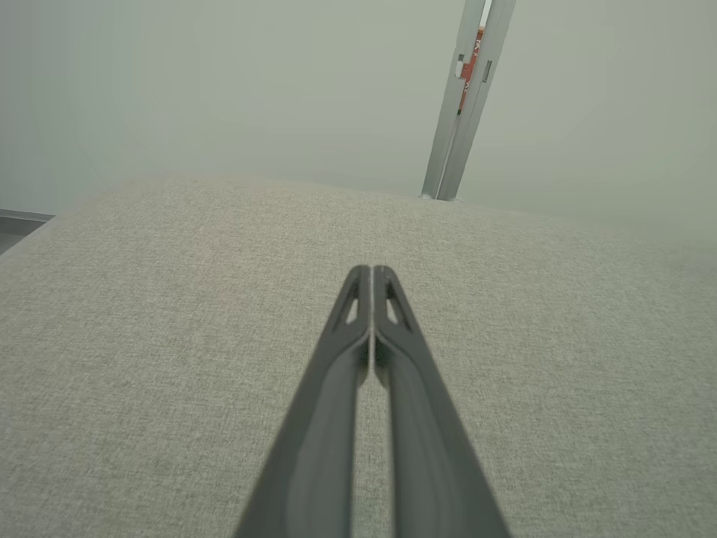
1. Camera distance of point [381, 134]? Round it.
69 centimeters.
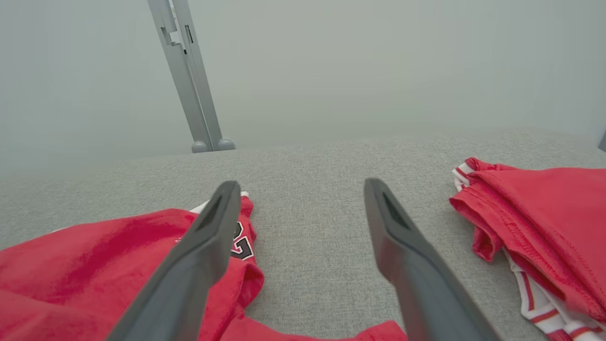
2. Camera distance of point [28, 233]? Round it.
32 centimeters.
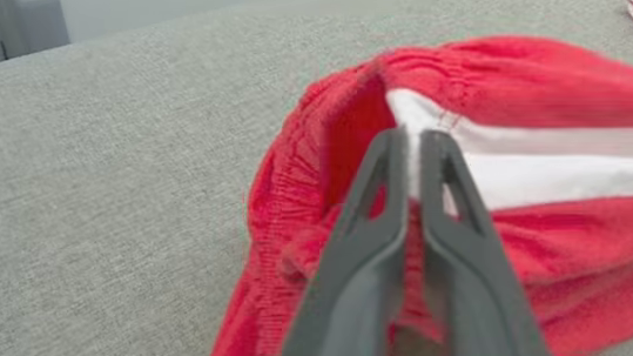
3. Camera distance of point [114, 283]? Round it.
25 centimeters.
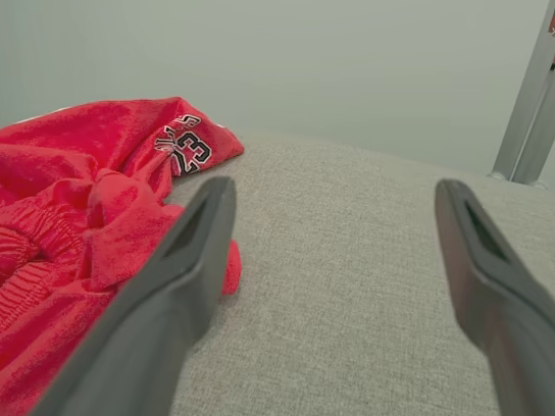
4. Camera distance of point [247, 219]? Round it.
37 centimeters.
